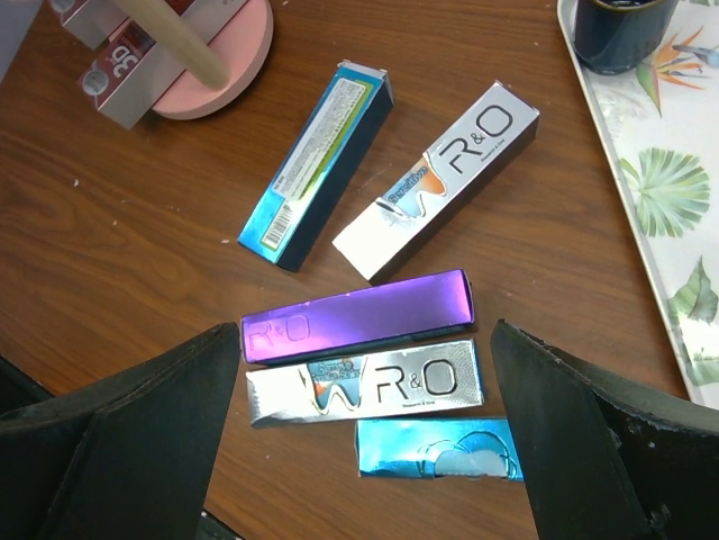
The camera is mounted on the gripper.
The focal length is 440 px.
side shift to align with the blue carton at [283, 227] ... Left 2.8 in
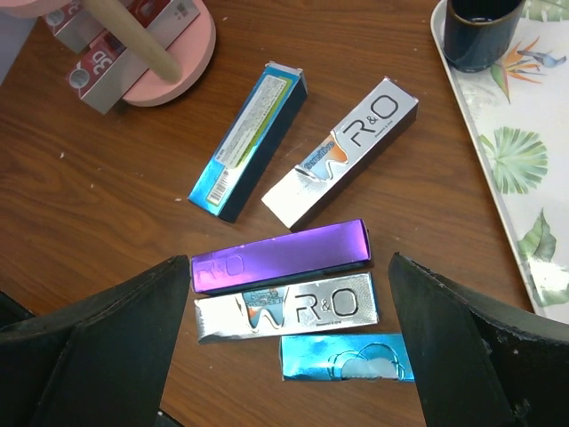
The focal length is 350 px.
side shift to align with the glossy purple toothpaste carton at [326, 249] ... Right 1.4 in
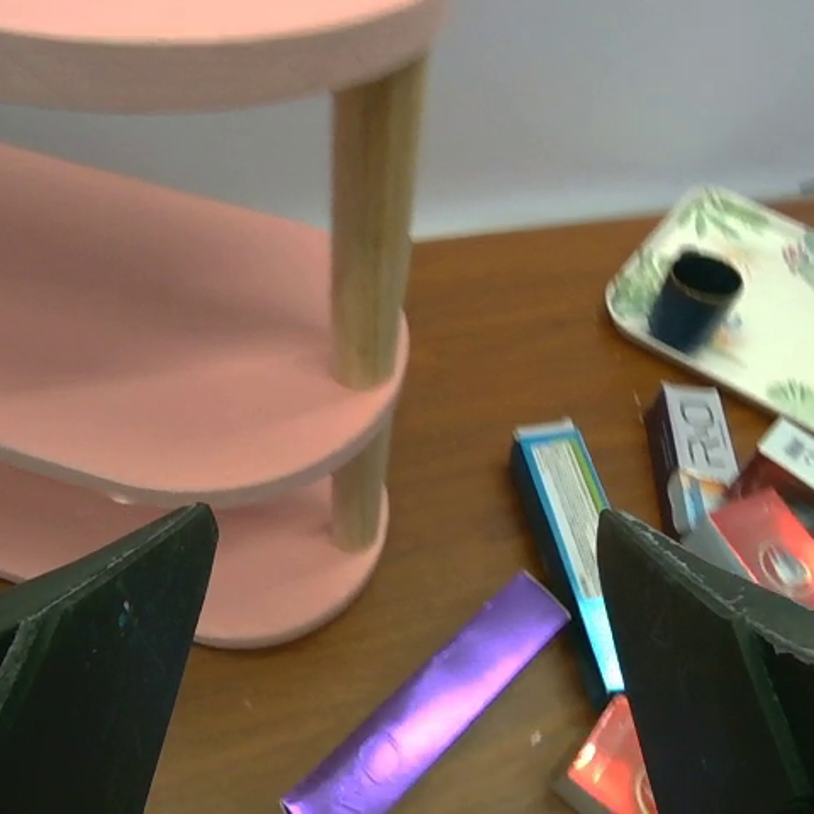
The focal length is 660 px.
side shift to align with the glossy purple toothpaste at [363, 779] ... Left 1.2 in
